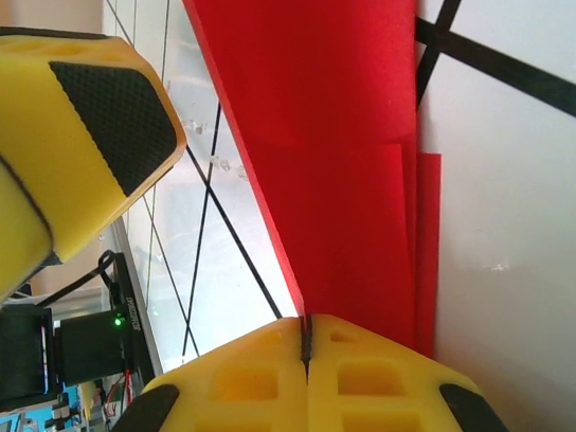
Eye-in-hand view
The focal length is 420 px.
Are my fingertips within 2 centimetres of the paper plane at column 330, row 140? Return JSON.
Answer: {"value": false}
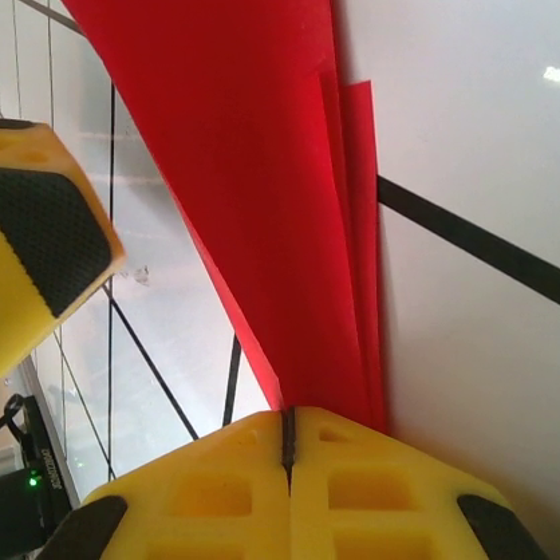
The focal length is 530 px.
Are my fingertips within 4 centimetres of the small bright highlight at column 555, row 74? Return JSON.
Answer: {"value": false}
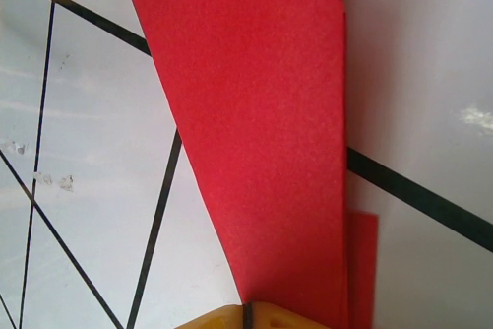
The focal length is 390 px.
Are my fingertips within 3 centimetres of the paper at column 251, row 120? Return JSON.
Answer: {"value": false}
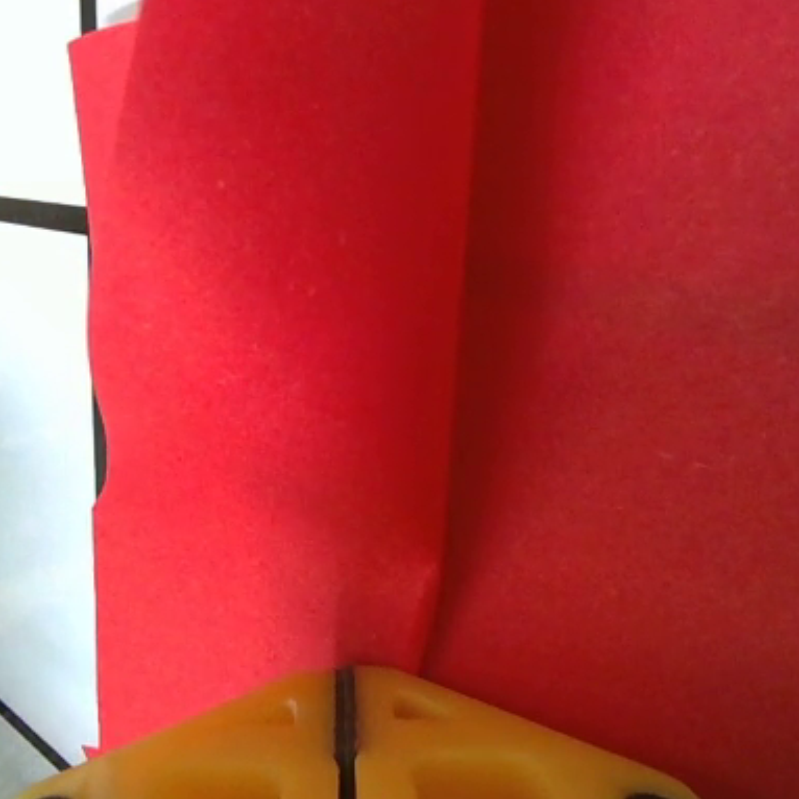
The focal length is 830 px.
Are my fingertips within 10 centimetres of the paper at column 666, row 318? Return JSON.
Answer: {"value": true}
